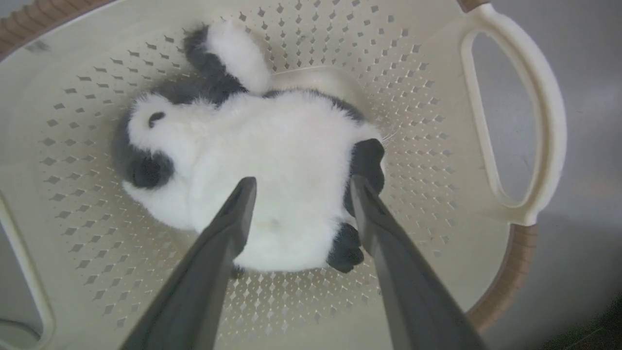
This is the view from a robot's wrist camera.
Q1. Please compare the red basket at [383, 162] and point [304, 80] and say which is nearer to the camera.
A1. I can't spot any red basket.

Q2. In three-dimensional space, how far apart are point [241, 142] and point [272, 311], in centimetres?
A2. Around 13.6 cm, point to point.

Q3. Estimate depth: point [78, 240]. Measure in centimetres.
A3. 17.0 cm from the camera.

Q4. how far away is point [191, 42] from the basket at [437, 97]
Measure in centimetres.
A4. 18.0 cm

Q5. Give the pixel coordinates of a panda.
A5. [286, 146]

